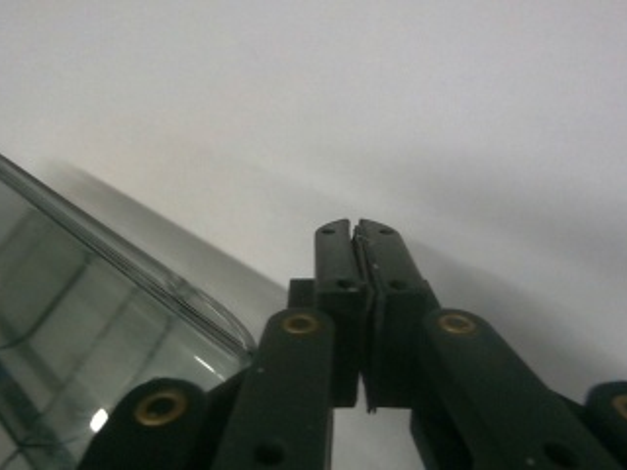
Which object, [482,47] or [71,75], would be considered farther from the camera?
[71,75]

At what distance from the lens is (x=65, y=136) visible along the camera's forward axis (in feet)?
0.782

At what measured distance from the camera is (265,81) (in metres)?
0.205

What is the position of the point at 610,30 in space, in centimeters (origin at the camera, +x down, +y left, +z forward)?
(-7.5, -10.9, 15.6)

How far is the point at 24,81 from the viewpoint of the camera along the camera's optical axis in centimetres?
28.6

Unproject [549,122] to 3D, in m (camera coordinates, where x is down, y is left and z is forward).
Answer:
(-0.039, -0.081, 0.146)

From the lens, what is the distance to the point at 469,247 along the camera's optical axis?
0.442 ft

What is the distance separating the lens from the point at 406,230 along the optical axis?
5.68 inches

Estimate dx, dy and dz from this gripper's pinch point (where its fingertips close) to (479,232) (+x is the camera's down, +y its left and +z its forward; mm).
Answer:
(-7, -45, 24)

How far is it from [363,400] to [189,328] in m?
0.067

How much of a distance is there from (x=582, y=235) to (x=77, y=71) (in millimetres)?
291

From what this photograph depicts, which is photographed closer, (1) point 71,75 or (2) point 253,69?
(2) point 253,69

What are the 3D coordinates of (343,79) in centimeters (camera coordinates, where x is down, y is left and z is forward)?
(-6.9, -1.3, 18.8)

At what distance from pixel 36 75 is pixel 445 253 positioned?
0.296 metres

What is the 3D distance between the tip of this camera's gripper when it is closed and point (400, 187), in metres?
0.052

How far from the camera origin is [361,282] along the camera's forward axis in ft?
0.267

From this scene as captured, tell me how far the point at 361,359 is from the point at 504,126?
0.362 feet

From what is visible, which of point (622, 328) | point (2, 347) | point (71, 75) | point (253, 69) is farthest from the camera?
point (71, 75)

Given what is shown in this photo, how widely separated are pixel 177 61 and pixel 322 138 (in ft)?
0.380

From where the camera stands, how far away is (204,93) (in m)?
0.216

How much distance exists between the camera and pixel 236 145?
190mm

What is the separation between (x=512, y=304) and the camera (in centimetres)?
12.3

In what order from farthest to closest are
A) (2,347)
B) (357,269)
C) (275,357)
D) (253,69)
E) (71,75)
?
(71,75), (253,69), (2,347), (357,269), (275,357)

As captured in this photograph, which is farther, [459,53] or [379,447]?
[459,53]

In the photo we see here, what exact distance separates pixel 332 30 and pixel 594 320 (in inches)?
6.59

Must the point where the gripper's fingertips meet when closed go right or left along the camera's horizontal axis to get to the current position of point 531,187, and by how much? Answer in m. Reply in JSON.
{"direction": "right", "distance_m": 0.062}

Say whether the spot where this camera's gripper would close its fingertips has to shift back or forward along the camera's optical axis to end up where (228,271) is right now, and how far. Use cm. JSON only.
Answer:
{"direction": "forward", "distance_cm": 4.7}
